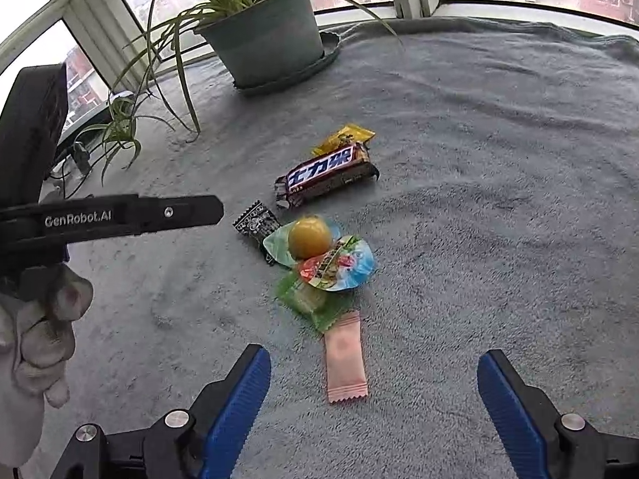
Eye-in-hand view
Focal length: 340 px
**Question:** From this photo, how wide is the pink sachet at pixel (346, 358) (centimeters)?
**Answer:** Approx. 2.2 cm.

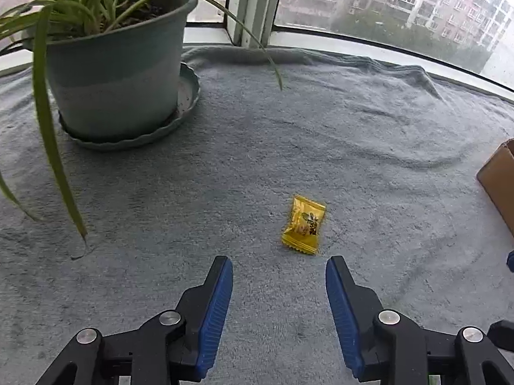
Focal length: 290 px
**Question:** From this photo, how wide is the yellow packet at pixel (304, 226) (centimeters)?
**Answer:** Approx. 2.5 cm.

